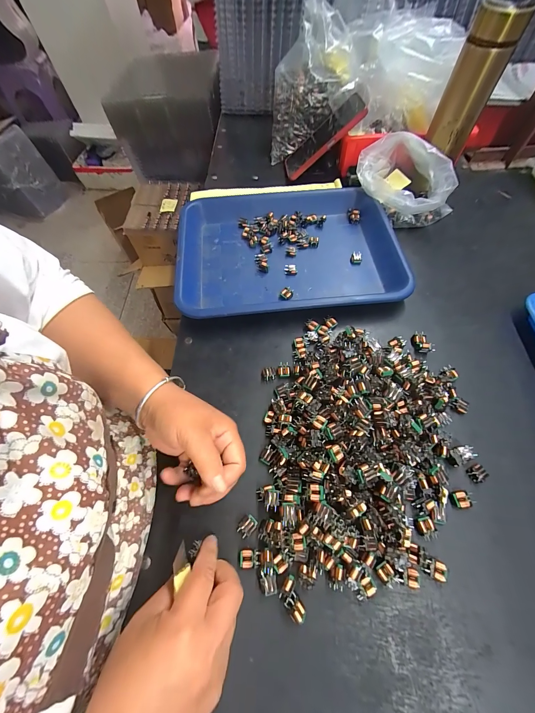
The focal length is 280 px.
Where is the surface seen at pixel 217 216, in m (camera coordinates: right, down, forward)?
(-0.088, -0.247, 0.485)

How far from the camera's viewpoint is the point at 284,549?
265 millimetres

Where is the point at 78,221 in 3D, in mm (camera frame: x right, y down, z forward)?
(-1127, -803, 1640)

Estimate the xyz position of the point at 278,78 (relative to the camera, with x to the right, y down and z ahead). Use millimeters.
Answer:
(21, -541, 536)

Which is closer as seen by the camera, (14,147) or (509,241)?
(509,241)

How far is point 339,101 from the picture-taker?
504 mm

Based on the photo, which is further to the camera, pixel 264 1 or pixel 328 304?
pixel 264 1

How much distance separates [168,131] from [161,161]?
0.276 ft

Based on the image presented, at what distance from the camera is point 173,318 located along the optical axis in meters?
1.060

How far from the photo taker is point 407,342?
37.7cm

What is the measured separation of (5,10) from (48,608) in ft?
8.150

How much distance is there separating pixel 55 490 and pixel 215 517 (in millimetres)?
161

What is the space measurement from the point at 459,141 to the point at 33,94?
2.310m

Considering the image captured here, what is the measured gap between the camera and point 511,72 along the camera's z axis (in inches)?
23.30

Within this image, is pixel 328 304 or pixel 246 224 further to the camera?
pixel 246 224

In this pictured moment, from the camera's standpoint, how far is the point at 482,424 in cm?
32.7

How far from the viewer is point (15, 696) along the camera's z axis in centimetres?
13.7

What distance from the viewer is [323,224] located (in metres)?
0.480

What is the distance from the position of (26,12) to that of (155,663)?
2.378 metres

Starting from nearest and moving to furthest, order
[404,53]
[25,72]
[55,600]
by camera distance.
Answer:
[55,600] → [404,53] → [25,72]

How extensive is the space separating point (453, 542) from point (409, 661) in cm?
10.6

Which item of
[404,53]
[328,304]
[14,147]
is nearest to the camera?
[328,304]

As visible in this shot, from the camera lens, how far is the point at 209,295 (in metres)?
0.417
